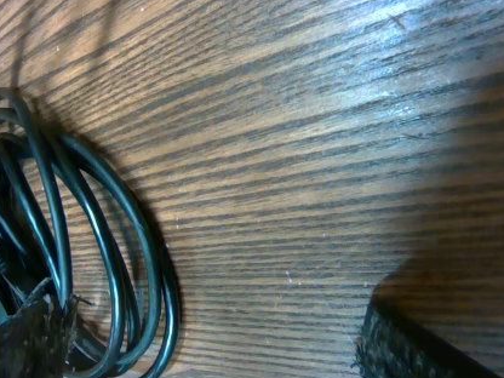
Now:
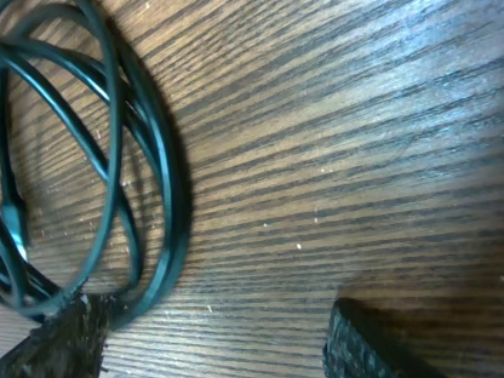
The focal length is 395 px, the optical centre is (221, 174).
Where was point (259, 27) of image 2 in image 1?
[136, 79]
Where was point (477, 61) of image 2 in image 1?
[266, 125]
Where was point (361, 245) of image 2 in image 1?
[206, 246]
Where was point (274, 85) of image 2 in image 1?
[147, 124]
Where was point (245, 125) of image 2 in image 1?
[129, 151]
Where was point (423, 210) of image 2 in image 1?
[241, 223]
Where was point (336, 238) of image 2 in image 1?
[190, 240]
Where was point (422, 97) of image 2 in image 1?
[237, 145]
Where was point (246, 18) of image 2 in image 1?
[127, 71]
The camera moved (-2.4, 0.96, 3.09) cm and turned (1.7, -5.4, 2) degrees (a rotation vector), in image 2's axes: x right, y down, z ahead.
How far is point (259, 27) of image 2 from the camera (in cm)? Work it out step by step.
Same point in image 1: (136, 79)
Lens distortion: small
With the camera's turn undone = (136, 79) rotated by (-1.7, 5.4, -2) degrees = (172, 95)
Parallax in x = 172 − 259 = -87 px
Pixels from centre = 172 − 221 = -49 px
Depth = (focal length × move right − pixels from centre × move ahead) / parallax = (395 × (-2.4) − (-49) × 3.09) / (-87) = (-948 − (-151.41)) / (-87) = -796.59 / (-87) = 9.2 cm
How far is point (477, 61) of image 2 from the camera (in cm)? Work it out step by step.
Same point in image 1: (266, 125)
Lens distortion: small
With the camera's turn undone = (266, 125) rotated by (-1.7, 5.4, -2) degrees = (302, 134)
Parallax in x = 302 − 477 = -175 px
Pixels from centre = 302 − 221 = 81 px
Depth = (focal length × move right − pixels from centre × move ahead) / parallax = (395 × (-2.4) − 81 × 3.09) / (-175) = (-948 − 250.29) / (-175) = -1198.29 / (-175) = 6.8 cm
